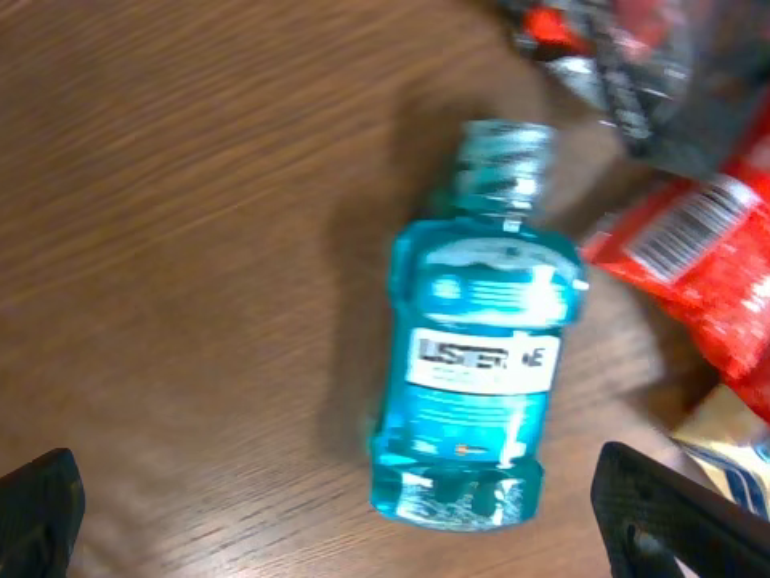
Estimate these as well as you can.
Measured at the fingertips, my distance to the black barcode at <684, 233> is 17.5 cm.
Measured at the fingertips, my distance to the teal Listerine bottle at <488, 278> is 11.7 cm.
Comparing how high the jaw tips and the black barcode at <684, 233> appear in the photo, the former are lower.
